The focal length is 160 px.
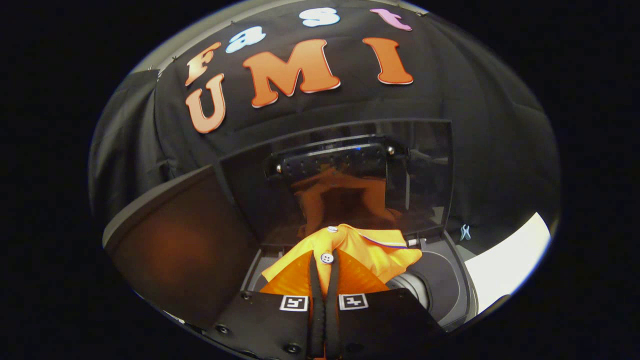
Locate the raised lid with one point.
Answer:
(340, 170)

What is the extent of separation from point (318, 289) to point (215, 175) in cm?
31.2

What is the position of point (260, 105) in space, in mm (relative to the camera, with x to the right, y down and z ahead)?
(-273, -374, 569)

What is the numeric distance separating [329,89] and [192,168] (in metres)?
0.921

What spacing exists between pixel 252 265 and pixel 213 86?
89.8cm

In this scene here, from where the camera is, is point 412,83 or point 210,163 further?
point 210,163

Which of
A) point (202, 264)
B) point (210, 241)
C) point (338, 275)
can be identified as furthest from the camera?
point (210, 241)

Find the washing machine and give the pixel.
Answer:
(445,280)

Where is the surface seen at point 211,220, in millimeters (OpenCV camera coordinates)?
(-217, 84, 245)

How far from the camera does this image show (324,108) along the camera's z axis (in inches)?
22.47

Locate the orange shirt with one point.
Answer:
[365, 249]

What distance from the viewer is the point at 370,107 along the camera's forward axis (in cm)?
55.4

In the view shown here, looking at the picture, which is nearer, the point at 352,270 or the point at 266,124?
the point at 352,270

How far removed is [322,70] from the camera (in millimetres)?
489

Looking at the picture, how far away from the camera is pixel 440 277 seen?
18.5cm

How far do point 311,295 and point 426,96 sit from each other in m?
0.797

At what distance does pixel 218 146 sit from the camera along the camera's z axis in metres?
0.664

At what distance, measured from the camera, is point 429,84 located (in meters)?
0.457

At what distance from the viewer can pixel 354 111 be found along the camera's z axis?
56.8 centimetres

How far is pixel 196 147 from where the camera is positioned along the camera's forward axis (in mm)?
673
